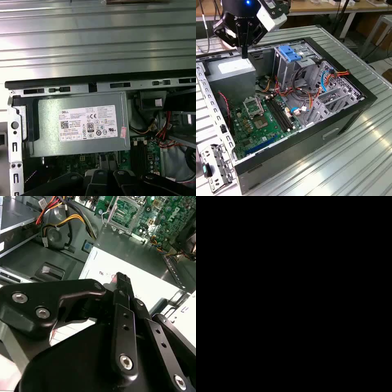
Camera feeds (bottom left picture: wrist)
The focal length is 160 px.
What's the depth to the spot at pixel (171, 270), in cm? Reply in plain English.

Relative to the camera, the spot at pixel (171, 270) sits at a depth of 25 cm.

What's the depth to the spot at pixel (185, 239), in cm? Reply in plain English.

Relative to the camera, the spot at pixel (185, 239) sits at a depth of 24 cm.

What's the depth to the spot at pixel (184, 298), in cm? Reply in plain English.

Relative to the camera, the spot at pixel (184, 298) sits at a depth of 21 cm.

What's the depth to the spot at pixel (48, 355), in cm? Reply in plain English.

Relative to the camera, the spot at pixel (48, 355) sits at a depth of 6 cm.

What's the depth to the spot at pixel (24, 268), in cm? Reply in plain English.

Relative to the camera, the spot at pixel (24, 268) sits at a depth of 27 cm.

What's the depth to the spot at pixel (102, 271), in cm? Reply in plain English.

Relative to the camera, the spot at pixel (102, 271) sits at a depth of 21 cm.

